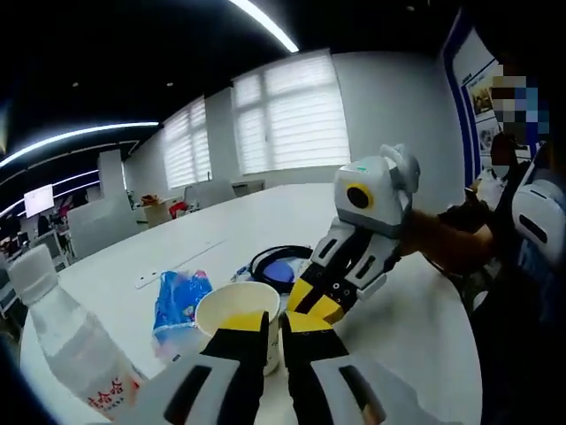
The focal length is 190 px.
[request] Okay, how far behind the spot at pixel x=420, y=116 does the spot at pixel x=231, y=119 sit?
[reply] 1124 millimeters
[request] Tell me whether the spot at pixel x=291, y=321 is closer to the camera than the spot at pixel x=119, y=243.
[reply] yes
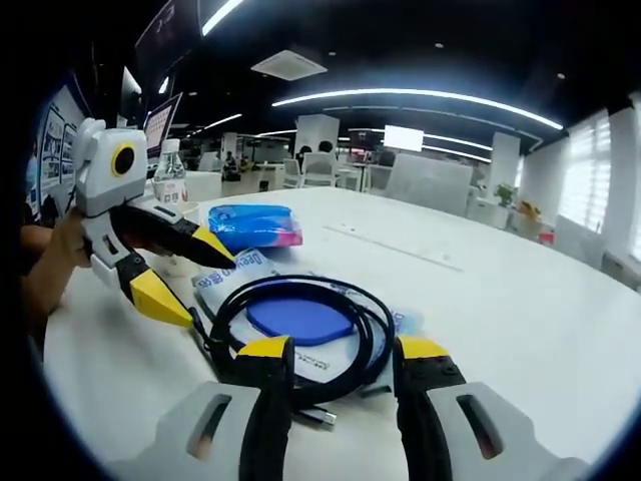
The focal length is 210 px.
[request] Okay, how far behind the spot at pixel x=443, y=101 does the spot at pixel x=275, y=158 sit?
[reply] 1434 millimeters
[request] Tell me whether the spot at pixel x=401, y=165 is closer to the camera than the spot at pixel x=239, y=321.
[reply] no
